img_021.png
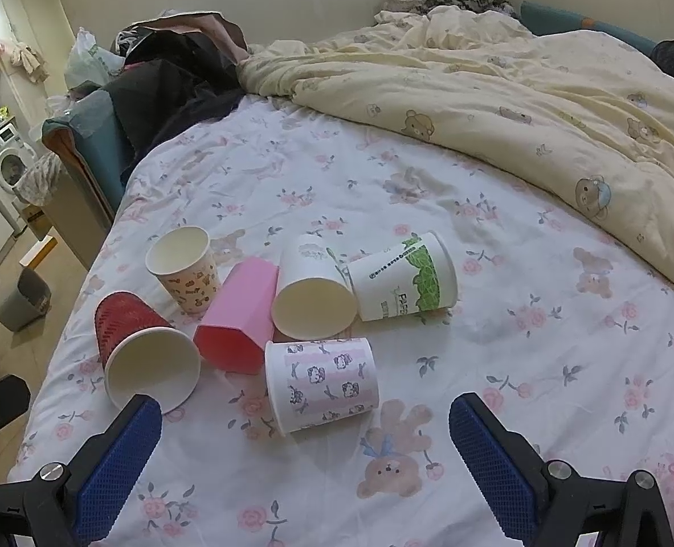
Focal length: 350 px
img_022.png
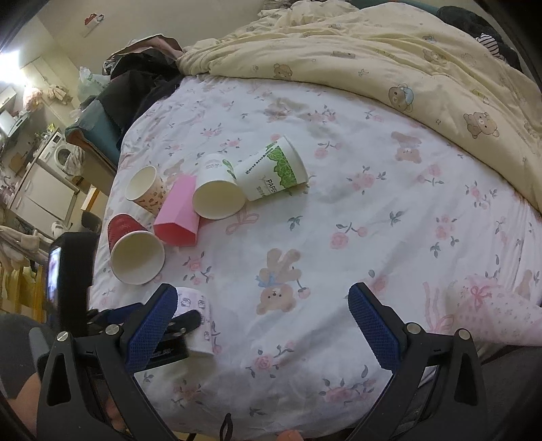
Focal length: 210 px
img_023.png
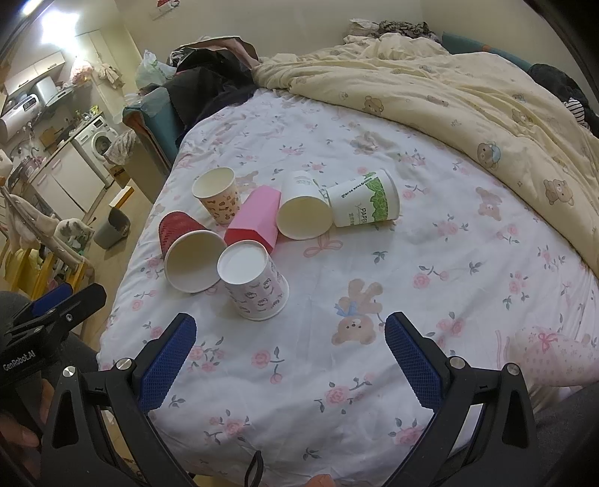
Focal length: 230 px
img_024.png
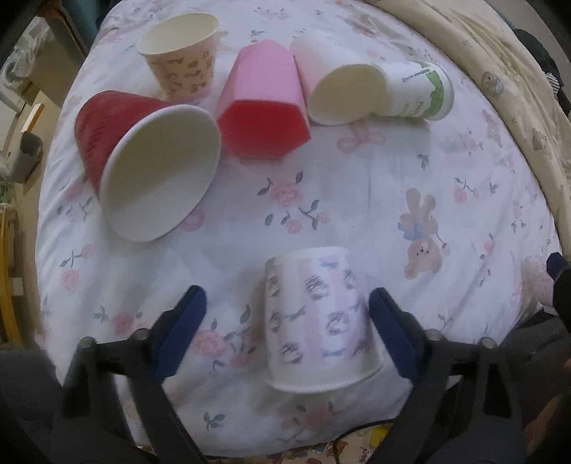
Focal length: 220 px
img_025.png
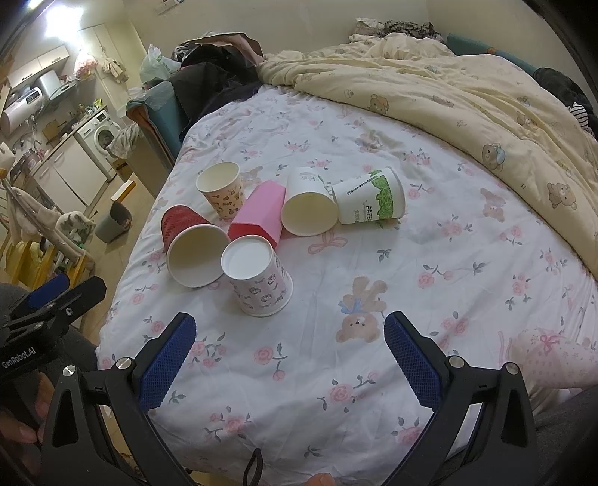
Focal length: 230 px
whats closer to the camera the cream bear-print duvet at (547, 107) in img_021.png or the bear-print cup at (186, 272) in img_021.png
the bear-print cup
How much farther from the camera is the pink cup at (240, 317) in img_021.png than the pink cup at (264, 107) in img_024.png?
0.151 m
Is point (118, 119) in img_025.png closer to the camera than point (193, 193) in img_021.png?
no
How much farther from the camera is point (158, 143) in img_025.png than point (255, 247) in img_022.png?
0.253 m
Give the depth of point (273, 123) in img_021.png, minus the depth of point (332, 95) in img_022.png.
0.337 m
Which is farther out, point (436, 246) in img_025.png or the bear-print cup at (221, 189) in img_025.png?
the bear-print cup at (221, 189) in img_025.png
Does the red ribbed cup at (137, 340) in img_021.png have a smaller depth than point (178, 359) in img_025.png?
no
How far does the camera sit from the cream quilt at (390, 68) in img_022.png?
0.245 m
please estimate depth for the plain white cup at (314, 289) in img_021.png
0.272 m
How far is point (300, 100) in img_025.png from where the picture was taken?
0.582 m
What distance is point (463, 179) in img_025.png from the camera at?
0.280 m
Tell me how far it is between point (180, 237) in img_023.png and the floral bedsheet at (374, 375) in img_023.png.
0.241 m
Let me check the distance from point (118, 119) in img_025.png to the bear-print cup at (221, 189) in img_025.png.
2.942 m
